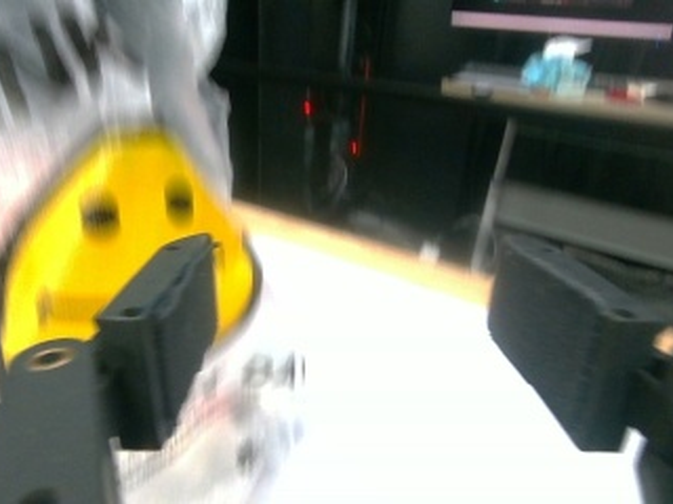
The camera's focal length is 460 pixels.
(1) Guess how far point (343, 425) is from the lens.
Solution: ~290 millimeters.
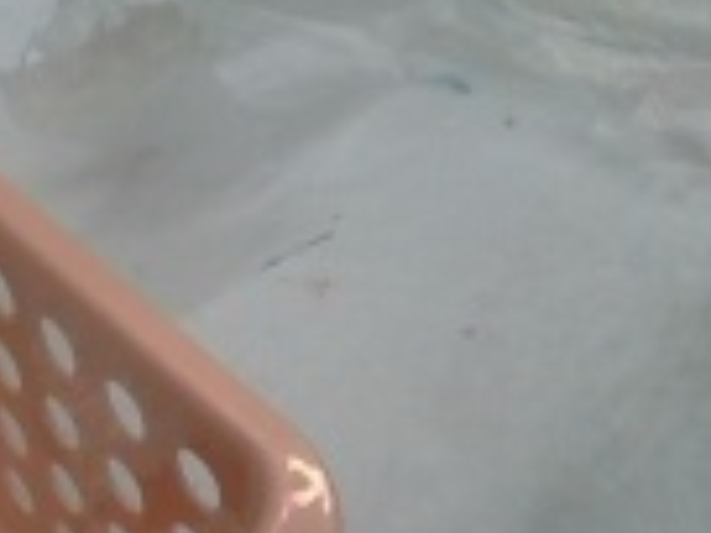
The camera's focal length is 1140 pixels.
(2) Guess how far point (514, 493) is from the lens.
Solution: ~231 millimeters.
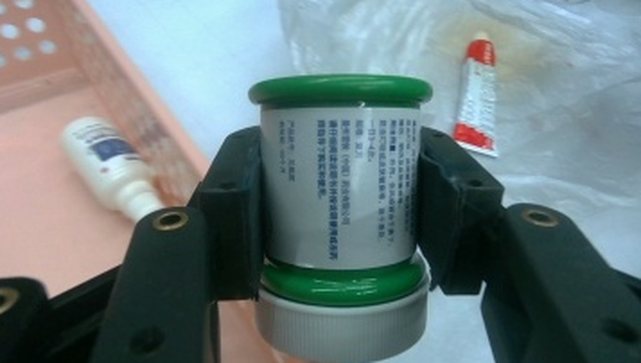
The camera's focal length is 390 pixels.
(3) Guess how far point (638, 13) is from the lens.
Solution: ~407 millimeters.
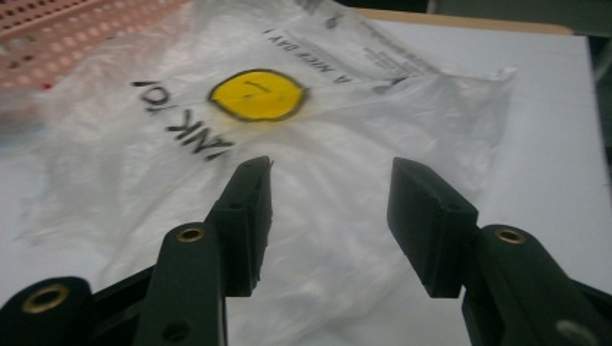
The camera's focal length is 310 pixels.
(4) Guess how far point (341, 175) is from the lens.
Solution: ~235 millimeters.
